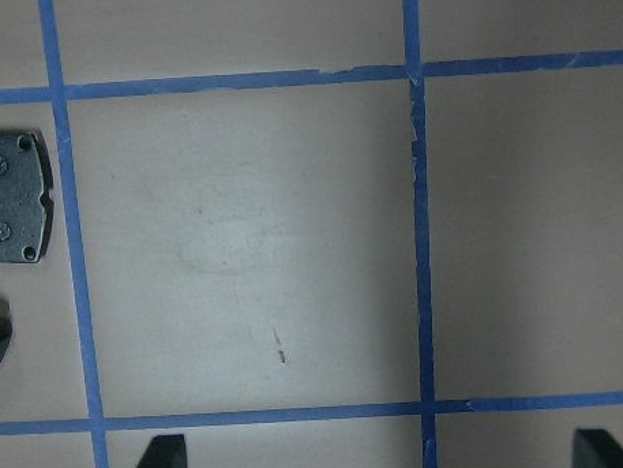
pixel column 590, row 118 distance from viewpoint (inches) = 16
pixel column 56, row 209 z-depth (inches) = 17
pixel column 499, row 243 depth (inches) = 17
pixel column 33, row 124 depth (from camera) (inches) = 17
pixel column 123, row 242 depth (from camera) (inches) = 18
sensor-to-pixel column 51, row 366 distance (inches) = 18
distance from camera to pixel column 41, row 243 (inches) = 17
